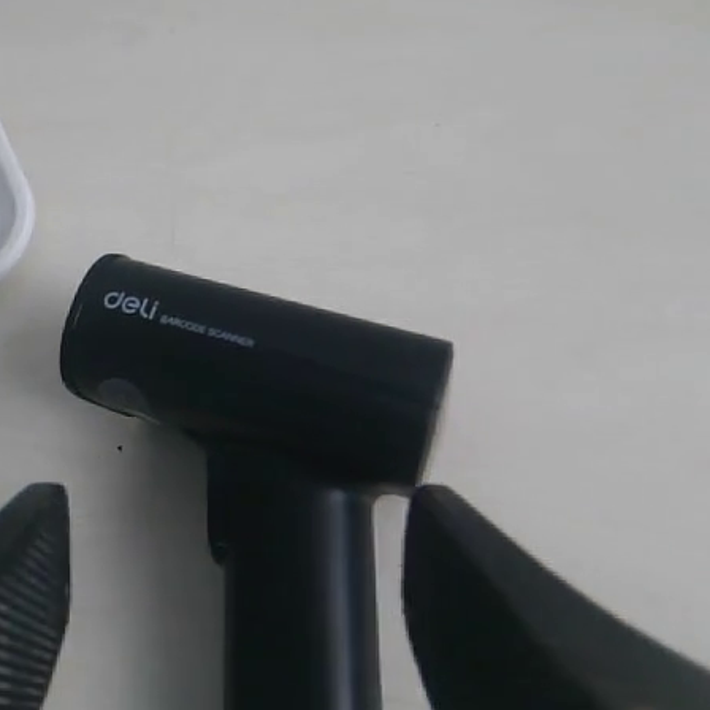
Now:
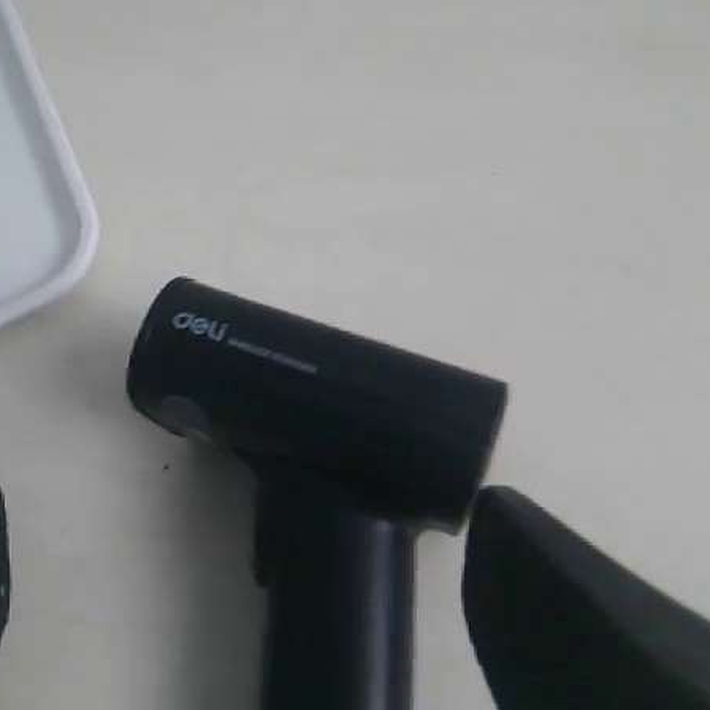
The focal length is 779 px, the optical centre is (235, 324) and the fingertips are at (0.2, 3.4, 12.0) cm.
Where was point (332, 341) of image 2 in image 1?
[268, 312]
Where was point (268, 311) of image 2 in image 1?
[202, 284]
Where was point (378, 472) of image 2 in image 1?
[328, 442]
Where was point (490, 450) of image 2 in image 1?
[437, 412]
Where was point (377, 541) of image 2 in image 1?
[333, 511]
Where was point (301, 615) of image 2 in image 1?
[260, 594]
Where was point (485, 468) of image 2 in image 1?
[433, 431]
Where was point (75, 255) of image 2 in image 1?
[11, 236]
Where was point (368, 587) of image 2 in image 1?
[326, 561]
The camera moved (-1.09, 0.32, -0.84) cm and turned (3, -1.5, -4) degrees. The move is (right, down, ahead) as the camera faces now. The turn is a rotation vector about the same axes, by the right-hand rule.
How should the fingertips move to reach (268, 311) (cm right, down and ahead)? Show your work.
In image 1: (202, 284)
Lens distortion: small
With the camera's turn undone = (202, 284) rotated by (-3, 1.5, 4) degrees = (224, 323)
Disparity in x = 224 - 268 = -44 px
Pixels from centre = 224 - 235 = -11 px
Depth = (focal length * move right - pixels from centre * move ahead) / disparity = (779 * (-1.09) - (-11) * (-0.84)) / (-44) = (-849.11 - 9.24) / (-44) = -858.35 / (-44) = 19.5 cm
Right of the camera = (x - centre x) * depth / focal length = (268 - 235) * 19.5 / 779 = 0.8 cm
Down from the camera = (y - centre y) * depth / focal length = (311 - 324) * 19.5 / 779 = -0.3 cm
From the fingertips = (right, down, depth) - fingertips = (0.8, -0.3, 19.5) - (0.2, 3.4, 12.0) = (0.6, -3.7, 7.5) cm
Between the fingers? no
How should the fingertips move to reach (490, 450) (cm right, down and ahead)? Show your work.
In image 1: (437, 412)
Lens distortion: small
With the camera's turn undone = (437, 412) rotated by (-3, 1.5, 4) degrees = (452, 469)
Disparity in x = 452 - 490 = -38 px
Pixels from centre = 452 - 235 = 217 px
Depth = (focal length * move right - pixels from centre * move ahead) / disparity = (779 * (-1.09) - 217 * (-0.84)) / (-38) = (-849.11 - (-182.28)) / (-38) = -666.83 / (-38) = 17.5 cm
Right of the camera = (x - centre x) * depth / focal length = (490 - 235) * 17.5 / 779 = 5.7 cm
Down from the camera = (y - centre y) * depth / focal length = (450 - 324) * 17.5 / 779 = 2.8 cm
From the fingertips = (right, down, depth) - fingertips = (5.7, 2.8, 17.5) - (0.2, 3.4, 12.0) = (5.5, -0.6, 5.5) cm
Between the fingers? no
